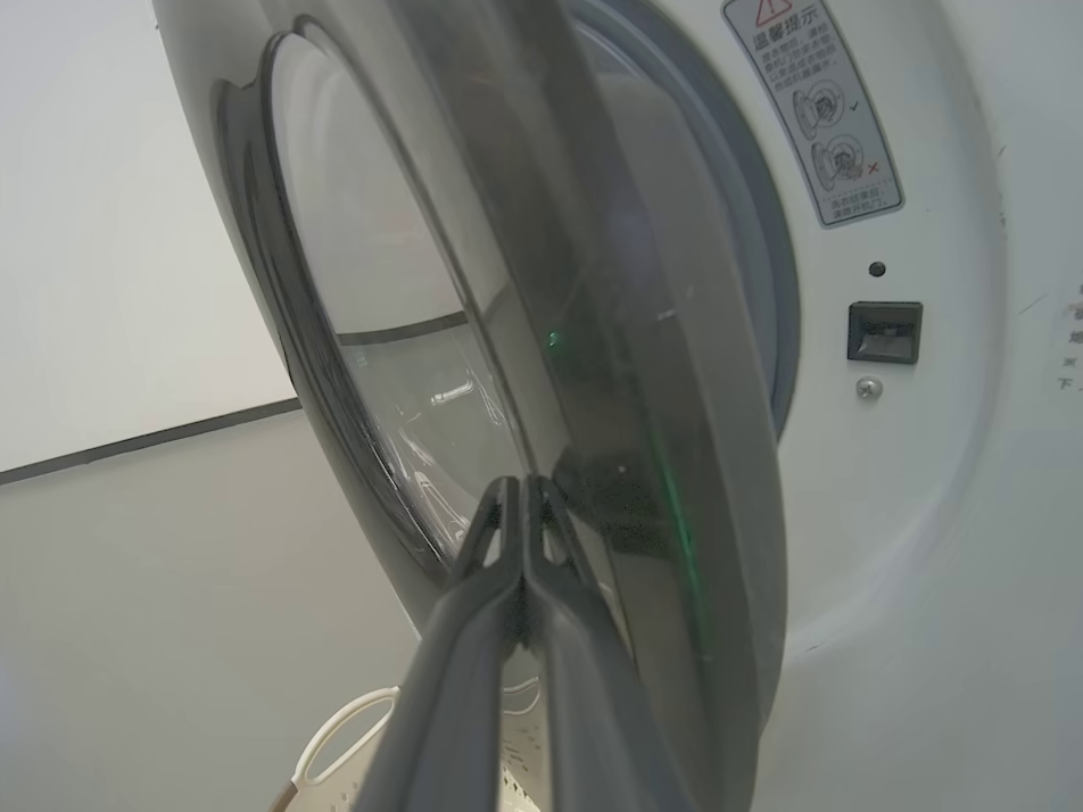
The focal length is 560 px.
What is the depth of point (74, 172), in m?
1.302
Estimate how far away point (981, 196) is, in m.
0.146
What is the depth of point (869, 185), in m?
0.171
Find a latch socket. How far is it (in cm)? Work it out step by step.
Location: (884, 332)
Endpoints: (883, 363), (885, 303)
Apparent span = sqrt((885 - 883)^2 + (363 - 303)^2) = 60 px
Real span: about 2.1 cm
Depth = focal length * real span / apparent span = 560 * 2.1 / 60 = 19.6 cm
